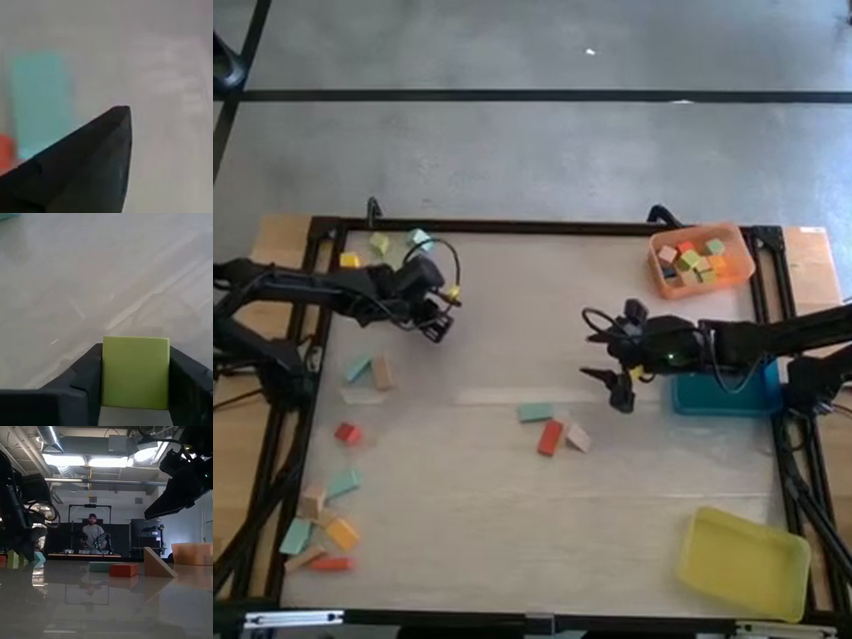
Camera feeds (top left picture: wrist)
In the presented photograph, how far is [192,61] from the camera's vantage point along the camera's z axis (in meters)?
0.256

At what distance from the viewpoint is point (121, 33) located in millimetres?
273

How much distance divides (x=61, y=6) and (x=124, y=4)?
4.2 centimetres

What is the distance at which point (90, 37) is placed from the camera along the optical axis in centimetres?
27.4

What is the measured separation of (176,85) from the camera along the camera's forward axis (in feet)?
0.816

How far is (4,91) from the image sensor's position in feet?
0.851

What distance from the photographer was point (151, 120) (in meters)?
0.239

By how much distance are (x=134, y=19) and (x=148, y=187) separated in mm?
115

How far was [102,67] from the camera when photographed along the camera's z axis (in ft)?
0.856

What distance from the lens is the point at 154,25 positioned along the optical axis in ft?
0.898

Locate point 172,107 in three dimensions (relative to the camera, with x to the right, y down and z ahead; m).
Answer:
(0.039, 0.001, 0.242)

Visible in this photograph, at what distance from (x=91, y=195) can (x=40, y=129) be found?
0.151 meters

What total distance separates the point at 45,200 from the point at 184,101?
7.36 inches

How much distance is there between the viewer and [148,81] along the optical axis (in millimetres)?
253

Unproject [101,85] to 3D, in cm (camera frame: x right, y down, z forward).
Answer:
(-0.2, -1.3, 25.4)

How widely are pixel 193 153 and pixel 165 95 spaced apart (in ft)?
0.132

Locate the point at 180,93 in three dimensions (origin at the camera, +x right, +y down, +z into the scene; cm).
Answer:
(4.4, -0.8, 24.5)
